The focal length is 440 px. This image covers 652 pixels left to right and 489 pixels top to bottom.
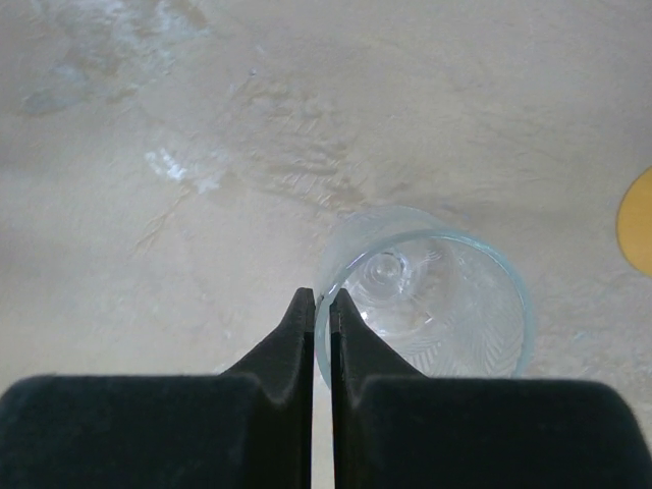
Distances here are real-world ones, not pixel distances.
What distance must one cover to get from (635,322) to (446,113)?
0.585 ft

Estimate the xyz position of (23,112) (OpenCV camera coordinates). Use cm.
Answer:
(-17.2, -7.5, 25.1)

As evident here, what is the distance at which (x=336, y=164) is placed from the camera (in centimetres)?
25.6

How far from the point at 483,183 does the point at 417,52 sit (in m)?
0.083

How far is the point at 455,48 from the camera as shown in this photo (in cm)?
24.4

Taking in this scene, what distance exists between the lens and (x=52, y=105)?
250 mm

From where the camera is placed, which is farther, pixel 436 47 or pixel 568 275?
pixel 568 275

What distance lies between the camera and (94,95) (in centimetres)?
24.9

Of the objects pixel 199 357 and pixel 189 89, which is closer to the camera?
pixel 189 89

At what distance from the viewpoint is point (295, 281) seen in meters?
0.270

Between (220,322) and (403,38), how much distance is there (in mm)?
197

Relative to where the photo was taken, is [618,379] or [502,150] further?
[618,379]

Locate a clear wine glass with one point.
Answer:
[443, 321]

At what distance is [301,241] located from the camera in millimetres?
265

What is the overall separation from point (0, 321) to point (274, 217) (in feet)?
0.614

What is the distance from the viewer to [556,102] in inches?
9.80

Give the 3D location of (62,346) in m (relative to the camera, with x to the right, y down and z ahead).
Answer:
(-0.168, 0.065, 0.280)

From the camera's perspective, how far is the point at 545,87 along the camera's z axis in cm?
24.7
